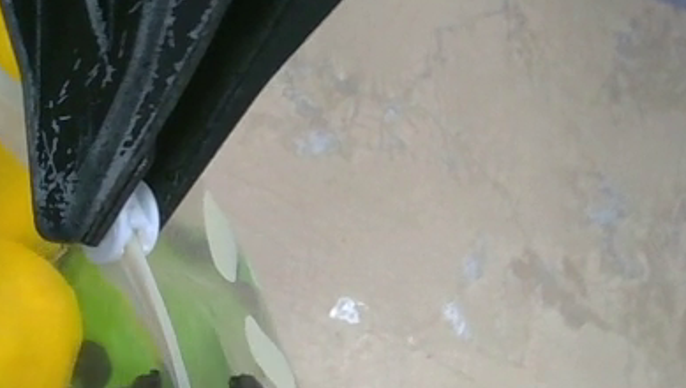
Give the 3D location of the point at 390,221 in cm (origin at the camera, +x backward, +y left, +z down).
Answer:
(-48.0, -2.7, 1.7)

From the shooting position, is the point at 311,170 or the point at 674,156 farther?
the point at 674,156

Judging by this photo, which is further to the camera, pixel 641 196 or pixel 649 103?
pixel 649 103

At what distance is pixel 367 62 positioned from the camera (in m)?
0.531

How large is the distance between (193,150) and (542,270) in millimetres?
413

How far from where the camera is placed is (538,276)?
0.507 meters

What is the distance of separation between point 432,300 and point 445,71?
17.2 cm

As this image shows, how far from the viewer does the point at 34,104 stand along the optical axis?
0.412ft

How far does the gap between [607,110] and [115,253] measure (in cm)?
52.7

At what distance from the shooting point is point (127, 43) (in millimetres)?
109

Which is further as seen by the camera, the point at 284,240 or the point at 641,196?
the point at 641,196

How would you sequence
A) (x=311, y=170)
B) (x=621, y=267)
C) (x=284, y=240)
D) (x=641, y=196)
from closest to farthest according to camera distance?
(x=284, y=240) → (x=311, y=170) → (x=621, y=267) → (x=641, y=196)

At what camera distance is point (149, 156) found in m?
0.121

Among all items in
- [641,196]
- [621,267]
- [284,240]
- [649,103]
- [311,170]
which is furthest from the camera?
[649,103]

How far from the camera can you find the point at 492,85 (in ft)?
1.859

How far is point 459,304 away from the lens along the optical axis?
473 mm

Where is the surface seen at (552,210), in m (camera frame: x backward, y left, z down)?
(-0.536, -0.134, 0.012)

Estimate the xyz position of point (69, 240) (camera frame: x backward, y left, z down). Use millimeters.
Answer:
(-125, 47, 8)

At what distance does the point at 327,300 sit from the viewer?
1.439 feet

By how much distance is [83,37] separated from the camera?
0.387ft

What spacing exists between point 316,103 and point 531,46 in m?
0.189

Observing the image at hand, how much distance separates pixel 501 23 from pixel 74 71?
1.683ft

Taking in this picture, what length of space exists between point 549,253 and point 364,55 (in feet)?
0.578
